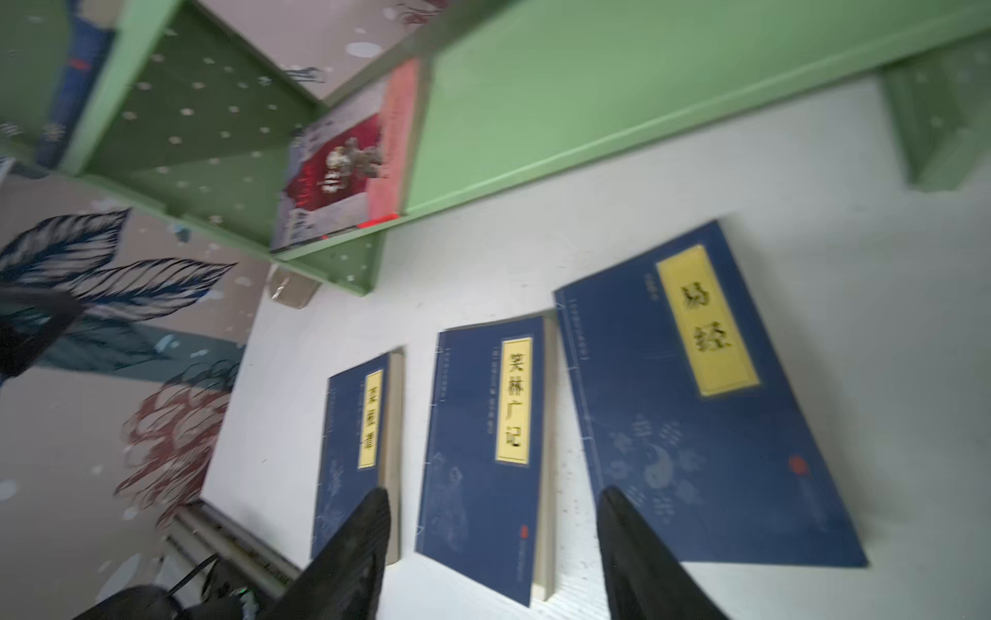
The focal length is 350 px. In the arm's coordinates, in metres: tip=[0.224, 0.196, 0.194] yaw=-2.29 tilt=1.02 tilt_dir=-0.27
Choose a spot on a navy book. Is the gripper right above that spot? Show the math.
Navy book: at (697, 435)
Spot straight below the gripper: (644, 481)
Error right in the image: about 0.035 m
Error up in the image: about 0.024 m
Image right, in the arm's axes = (cos(yaw), sin(yaw)) = (cos(-2.29), sin(-2.29)) = (-0.659, -0.752)
Image up, in the arm's axes = (-sin(yaw), cos(yaw)) = (0.752, -0.659)
Move = error right * image right + error up * image up = 0.035 * (-0.659, -0.752) + 0.024 * (0.752, -0.659) = (-0.005, -0.042) m
Target = tip + move = (0.224, 0.196) + (-0.005, -0.042) = (0.219, 0.154) m
Distance to move = sqrt((-0.005)^2 + (-0.042)^2) = 0.042 m
Lined up (within 0.02 m)? 0.042 >= 0.02, so no
